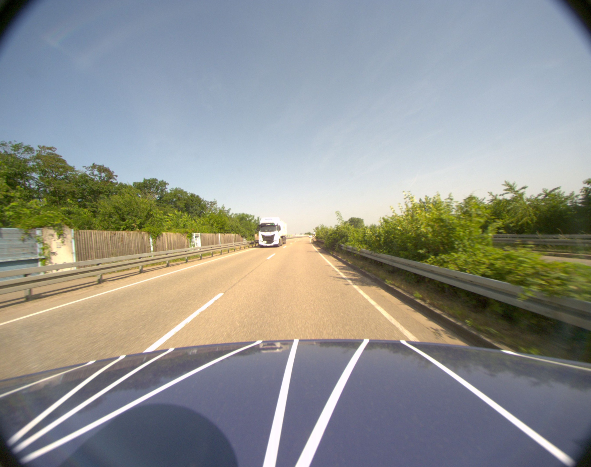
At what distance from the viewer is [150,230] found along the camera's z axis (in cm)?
1378

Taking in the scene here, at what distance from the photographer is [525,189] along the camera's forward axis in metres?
15.6

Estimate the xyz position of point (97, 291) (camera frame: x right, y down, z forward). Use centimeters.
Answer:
(-668, 188, 694)

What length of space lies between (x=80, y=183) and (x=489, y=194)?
50099mm

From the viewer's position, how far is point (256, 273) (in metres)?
9.03

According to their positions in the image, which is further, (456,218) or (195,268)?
(195,268)

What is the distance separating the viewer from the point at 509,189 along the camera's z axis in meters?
16.5

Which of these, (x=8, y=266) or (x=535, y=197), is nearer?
(x=8, y=266)

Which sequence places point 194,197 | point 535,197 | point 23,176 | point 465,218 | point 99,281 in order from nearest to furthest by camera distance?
point 465,218
point 99,281
point 535,197
point 23,176
point 194,197

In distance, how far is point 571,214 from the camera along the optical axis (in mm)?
13104

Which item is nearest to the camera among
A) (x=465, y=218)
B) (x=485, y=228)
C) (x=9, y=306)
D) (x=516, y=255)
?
(x=516, y=255)

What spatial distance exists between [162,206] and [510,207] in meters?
59.4

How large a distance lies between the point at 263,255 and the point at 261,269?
6.90 metres

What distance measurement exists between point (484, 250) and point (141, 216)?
1766 centimetres

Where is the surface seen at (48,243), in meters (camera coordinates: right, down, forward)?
(-9.72, 0.31, 8.15)

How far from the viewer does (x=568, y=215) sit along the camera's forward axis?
13.1 meters

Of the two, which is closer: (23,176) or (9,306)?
(9,306)

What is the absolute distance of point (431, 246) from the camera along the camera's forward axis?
480cm

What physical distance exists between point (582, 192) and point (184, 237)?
91.3 feet

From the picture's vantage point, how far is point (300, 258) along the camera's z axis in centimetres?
1419

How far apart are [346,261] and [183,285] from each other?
7416 millimetres

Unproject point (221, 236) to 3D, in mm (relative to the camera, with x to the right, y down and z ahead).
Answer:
(-9487, 103, 26276)

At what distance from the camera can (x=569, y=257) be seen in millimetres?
10227
